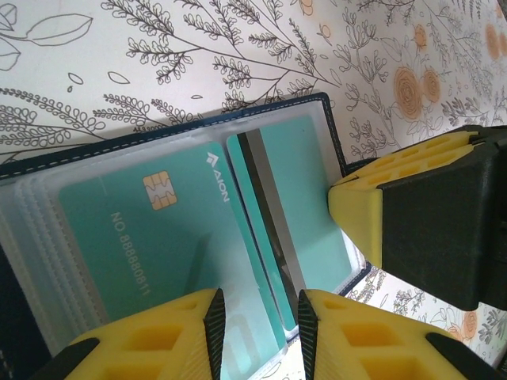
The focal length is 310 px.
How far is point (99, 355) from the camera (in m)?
0.058
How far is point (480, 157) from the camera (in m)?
0.097
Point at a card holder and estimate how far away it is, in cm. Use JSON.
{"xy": [57, 195], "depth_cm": 8.2}
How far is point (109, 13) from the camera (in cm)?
10.5
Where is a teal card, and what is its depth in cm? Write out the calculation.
Position in the image: (159, 226)
Edges: (102, 300), (255, 249)
Apparent size = √((255 - 102)² + (300 - 249)²) = 161 px
Physical size ≈ 5.4 cm
Distance = focal length × physical size / apparent size = 310 × 5.4 / 161 = 10.4 cm
